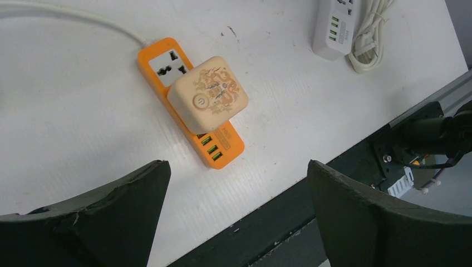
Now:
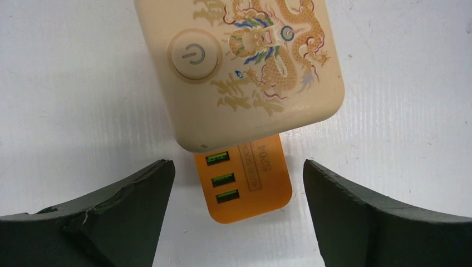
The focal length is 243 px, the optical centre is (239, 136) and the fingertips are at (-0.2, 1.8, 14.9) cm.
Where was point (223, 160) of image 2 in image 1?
[209, 140]
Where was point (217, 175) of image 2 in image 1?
[209, 148]
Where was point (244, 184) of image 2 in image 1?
[222, 148]
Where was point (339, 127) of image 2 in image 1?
[254, 108]
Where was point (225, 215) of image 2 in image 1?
[218, 165]
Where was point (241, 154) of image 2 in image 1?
[216, 135]
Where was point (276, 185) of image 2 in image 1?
[236, 143]
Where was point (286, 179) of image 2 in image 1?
[239, 139]
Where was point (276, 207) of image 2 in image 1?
[239, 154]
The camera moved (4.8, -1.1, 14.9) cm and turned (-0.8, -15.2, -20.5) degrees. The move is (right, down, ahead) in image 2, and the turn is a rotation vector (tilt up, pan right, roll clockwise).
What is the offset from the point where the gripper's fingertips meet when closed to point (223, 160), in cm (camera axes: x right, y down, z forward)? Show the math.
In image 1: (209, 140)
Lens distortion: small
Without the rotation = (209, 140) rotated by (0.8, 15.2, 20.5) degrees = (274, 137)
Parallax in x = 274 - 223 = 51 px
Pixels from centre = 274 - 239 = 35 px
Depth = (focal length * move right - pixels from centre * move ahead) / parallax = (243 * 4.8 - 35 * 14.9) / 51 = (1166.4 - 521.5) / 51 = 644.9 / 51 = 12.6 cm
Right of the camera = (x - centre x) * depth / focal length = (223 - 239) * 12.6 / 243 = -0.8 cm
Down from the camera = (y - centre y) * depth / focal length = (160 - 136) * 12.6 / 243 = 1.2 cm
Offset = (right, down, depth) - fingertips = (-0.8, 1.2, 12.6) - (-0.2, 1.8, 14.9) = (-0.6, -0.6, -2.3) cm
Is that point where the fingertips would close? no
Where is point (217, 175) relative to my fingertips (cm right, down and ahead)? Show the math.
In image 1: (209, 148)
Lens distortion: small
Without the rotation = (209, 148) rotated by (0.8, 15.2, 20.5) degrees = (271, 145)
Parallax in x = 271 - 217 = 54 px
Pixels from centre = 271 - 239 = 32 px
Depth = (focal length * move right - pixels from centre * move ahead) / parallax = (243 * 4.8 - 32 * 14.9) / 54 = (1166.4 - 476.8) / 54 = 689.6 / 54 = 12.8 cm
Right of the camera = (x - centre x) * depth / focal length = (217 - 239) * 12.8 / 243 = -1.2 cm
Down from the camera = (y - centre y) * depth / focal length = (175 - 136) * 12.8 / 243 = 2.1 cm
Offset = (right, down, depth) - fingertips = (-1.2, 2.1, 12.8) - (-0.2, 1.8, 14.9) = (-1.0, 0.3, -2.1) cm
Is that point where the fingertips would close? maybe
